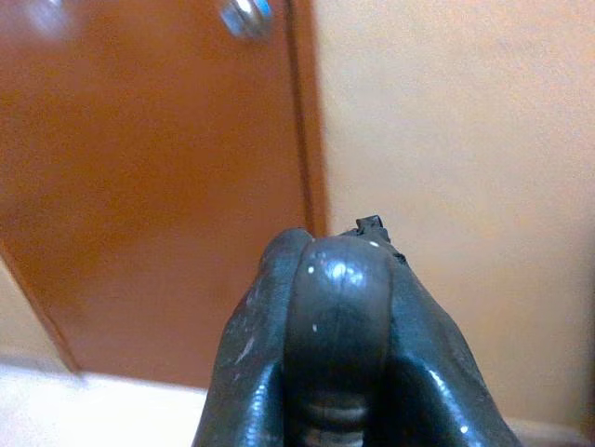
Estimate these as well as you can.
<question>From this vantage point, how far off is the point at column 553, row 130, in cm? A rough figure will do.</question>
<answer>48 cm</answer>
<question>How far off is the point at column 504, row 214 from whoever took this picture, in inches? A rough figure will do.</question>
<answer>22 in</answer>
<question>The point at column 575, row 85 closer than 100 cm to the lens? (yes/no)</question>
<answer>yes</answer>
